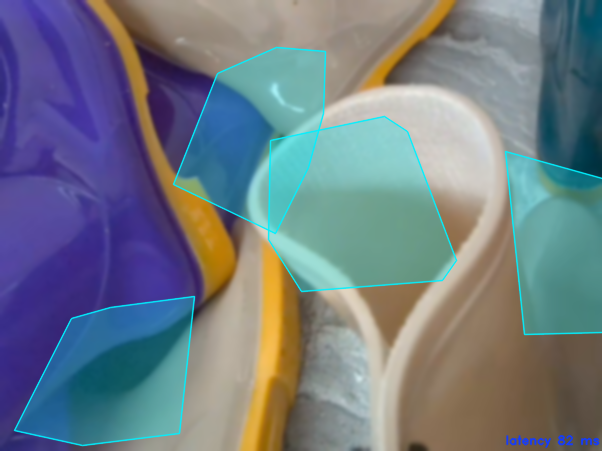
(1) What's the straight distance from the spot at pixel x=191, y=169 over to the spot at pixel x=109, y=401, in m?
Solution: The distance of the spot at pixel x=191, y=169 from the spot at pixel x=109, y=401 is about 0.150 m.
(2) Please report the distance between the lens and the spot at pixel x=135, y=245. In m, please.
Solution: Looking through the camera, the spot at pixel x=135, y=245 is about 0.307 m away.
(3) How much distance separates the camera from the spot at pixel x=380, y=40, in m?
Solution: The scene depth at the spot at pixel x=380, y=40 is 0.393 m.
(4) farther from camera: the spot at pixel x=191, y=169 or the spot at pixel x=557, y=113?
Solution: Comparing how far the spot at pixel x=191, y=169 and the spot at pixel x=557, y=113 are from the camera, the farther is the spot at pixel x=191, y=169.
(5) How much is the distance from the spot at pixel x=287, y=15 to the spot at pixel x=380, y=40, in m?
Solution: The straight-line distance between the spot at pixel x=287, y=15 and the spot at pixel x=380, y=40 is 0.072 m.
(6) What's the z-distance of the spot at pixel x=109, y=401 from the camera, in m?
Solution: In this image, the depth of the spot at pixel x=109, y=401 is roughly 0.340 m.
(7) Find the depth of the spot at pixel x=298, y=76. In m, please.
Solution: From the viewpoint of this photo, the spot at pixel x=298, y=76 is 0.389 m away.
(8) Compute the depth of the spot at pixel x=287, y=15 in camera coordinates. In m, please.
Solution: In this image, the depth of the spot at pixel x=287, y=15 is roughly 0.381 m.
